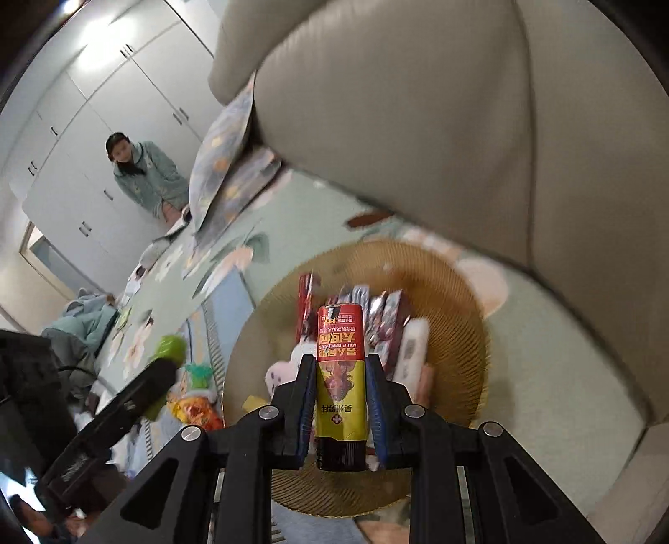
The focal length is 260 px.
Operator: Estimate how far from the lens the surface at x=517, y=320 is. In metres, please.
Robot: 0.22 m.
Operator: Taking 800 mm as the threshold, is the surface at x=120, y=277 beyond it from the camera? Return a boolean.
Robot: True
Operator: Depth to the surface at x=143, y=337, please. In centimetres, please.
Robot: 64 cm.
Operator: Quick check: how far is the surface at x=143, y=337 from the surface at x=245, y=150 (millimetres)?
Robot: 683 mm.
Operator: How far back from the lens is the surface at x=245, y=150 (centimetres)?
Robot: 70 cm.
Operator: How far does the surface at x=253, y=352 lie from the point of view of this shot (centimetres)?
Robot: 30 cm.
